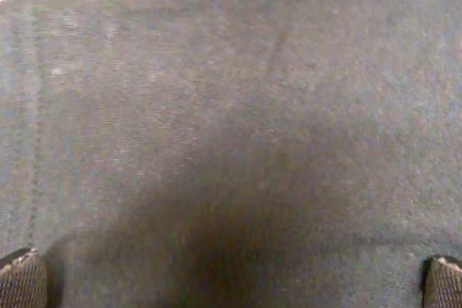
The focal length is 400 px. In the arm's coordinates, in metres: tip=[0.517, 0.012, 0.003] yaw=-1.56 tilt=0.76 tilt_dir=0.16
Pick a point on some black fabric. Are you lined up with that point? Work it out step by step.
Black fabric: pixel (264, 138)
Spot straight below the gripper: (241, 271)
Gap right in the picture: about 0.006 m
Gap up in the picture: about 0.037 m
Picture right, in the arm's axes = (cos(yaw), sin(yaw)) = (cos(-1.56), sin(-1.56)) = (0.011, -1.000)
Picture up, in the arm's axes = (-sin(yaw), cos(yaw)) = (1.000, 0.011)
Move = gap right * picture right + gap up * picture up = 0.006 * (0.011, -1.000) + 0.037 * (1.000, 0.011) = (0.037, -0.006) m
New position = tip + move = (0.517, 0.012) + (0.037, -0.006) = (0.554, 0.006) m
Distance to move = sqrt(0.037^2 + (-0.006)^2) = 0.037 m
Lined up (within 0.02 m)? 0.037 >= 0.02, so no
